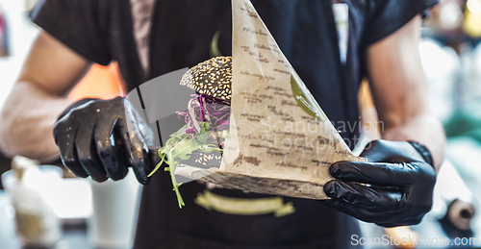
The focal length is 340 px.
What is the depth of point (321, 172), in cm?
31.9
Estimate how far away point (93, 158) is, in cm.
33.3
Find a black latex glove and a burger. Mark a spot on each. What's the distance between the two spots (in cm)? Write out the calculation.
Black latex glove: pixel (385, 184), depth ~ 33.3 cm
Burger: pixel (201, 120), depth ~ 32.3 cm
Offset in the image plane ~ 18.8 cm
Depth offset = 33.3 - 32.3 = 1.0 cm
Total distance = sqrt(offset in the image plane**2 + depth offset**2) = sqrt(18.8**2 + 1.0**2) = 18.8 cm
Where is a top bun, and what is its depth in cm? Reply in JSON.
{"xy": [211, 78], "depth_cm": 31.9}
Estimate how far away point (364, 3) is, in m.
0.462
